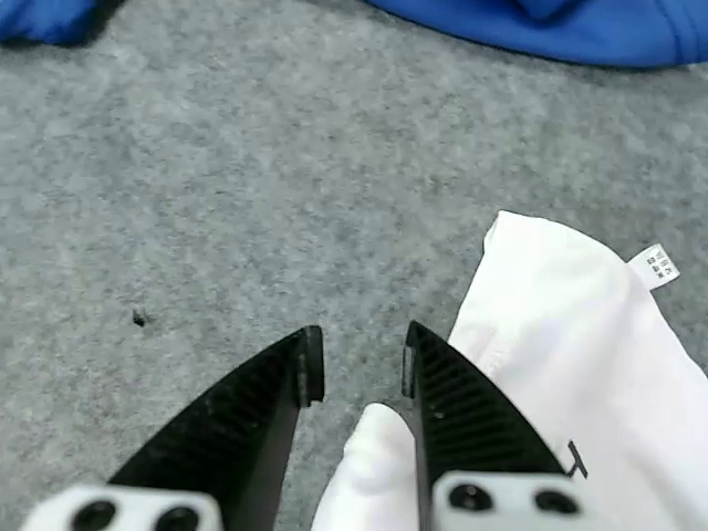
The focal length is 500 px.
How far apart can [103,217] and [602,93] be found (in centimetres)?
19.0

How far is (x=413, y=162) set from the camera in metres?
0.19

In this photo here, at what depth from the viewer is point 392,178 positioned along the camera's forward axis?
0.19 m

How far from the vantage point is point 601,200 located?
18.8 cm

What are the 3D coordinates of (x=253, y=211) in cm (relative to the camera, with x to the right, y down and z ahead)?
(-3.2, -1.7, 18.4)

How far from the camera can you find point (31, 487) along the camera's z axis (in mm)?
177

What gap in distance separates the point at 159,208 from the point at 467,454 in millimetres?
141

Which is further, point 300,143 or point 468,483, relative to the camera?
point 300,143

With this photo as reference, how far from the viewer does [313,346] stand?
0.410ft

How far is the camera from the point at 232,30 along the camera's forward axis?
7.41 inches

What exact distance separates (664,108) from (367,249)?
0.12m

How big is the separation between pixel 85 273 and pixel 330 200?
0.301 ft

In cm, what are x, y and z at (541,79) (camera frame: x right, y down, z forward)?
(7.5, -6.8, 19.0)

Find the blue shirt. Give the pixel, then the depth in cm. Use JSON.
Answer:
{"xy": [531, 22], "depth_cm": 18.7}

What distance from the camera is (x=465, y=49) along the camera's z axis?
19.0cm

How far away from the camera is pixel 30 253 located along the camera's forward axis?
0.596 feet

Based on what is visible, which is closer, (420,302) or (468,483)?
(468,483)
